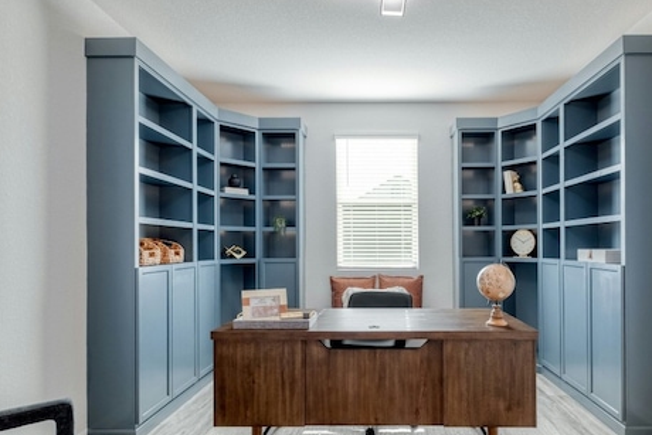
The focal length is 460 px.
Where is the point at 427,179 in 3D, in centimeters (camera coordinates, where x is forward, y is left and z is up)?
(504, -115, 42)

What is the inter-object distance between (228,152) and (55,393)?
2.90 meters

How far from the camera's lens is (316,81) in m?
4.52

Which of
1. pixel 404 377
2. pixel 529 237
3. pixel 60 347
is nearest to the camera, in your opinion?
pixel 404 377

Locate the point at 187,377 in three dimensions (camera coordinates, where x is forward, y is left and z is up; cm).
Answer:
(379, 112, -132)

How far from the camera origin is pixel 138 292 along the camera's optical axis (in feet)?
9.92

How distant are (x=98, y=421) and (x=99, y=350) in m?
0.45

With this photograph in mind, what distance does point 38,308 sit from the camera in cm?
271

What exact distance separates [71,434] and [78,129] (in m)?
1.91

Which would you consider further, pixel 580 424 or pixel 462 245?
pixel 462 245

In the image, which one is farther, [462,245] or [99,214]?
[462,245]

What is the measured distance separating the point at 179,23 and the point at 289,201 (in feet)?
7.07

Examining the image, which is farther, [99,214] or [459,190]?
[459,190]

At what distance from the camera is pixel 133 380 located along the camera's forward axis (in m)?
2.97

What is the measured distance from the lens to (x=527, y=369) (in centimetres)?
218

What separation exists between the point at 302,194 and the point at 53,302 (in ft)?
8.76

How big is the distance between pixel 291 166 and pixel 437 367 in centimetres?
314

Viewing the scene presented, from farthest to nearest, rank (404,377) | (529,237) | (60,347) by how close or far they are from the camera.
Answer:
(529,237) → (60,347) → (404,377)

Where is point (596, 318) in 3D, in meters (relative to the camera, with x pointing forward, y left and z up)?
(3.05, -1.95, -0.72)

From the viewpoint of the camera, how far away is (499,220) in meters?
4.62

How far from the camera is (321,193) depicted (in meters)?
5.17

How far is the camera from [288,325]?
238 cm

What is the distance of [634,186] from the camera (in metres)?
2.73
